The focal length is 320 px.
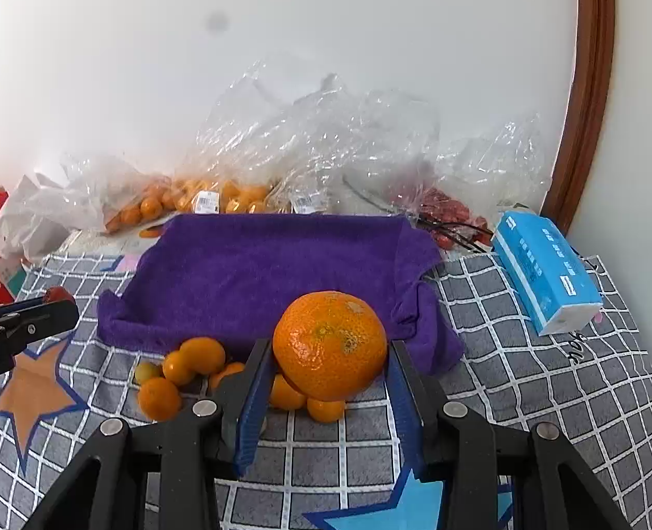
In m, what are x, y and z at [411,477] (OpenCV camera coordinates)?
(0.066, 0.166, 0.203)

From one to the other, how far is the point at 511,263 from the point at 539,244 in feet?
0.151

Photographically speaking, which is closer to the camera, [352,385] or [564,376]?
[352,385]

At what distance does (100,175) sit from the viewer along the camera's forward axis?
1.212 feet

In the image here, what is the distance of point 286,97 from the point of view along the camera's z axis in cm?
45.8

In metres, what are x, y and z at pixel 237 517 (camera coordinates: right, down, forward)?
(-0.066, 0.186, 0.174)

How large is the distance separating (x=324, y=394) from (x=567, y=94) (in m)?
0.647

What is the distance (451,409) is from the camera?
7.2 centimetres

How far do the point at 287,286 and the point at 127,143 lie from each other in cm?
45.0

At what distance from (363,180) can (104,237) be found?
44.5cm

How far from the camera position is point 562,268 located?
0.937ft

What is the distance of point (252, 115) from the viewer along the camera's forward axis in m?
0.425

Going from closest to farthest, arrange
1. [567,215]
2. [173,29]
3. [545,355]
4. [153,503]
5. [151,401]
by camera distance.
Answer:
[153,503] → [151,401] → [545,355] → [173,29] → [567,215]

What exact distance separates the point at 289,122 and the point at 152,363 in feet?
1.224

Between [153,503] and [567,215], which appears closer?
[153,503]

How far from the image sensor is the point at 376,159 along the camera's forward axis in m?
0.373

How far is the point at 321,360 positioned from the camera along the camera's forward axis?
0.100m

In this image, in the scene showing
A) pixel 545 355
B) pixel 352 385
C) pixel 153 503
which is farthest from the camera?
pixel 545 355

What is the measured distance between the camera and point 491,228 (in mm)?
442

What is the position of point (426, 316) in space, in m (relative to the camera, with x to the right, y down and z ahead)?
(0.095, 0.048, 0.289)

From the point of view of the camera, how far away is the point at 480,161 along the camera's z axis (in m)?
0.436

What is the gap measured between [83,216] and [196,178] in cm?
19.7
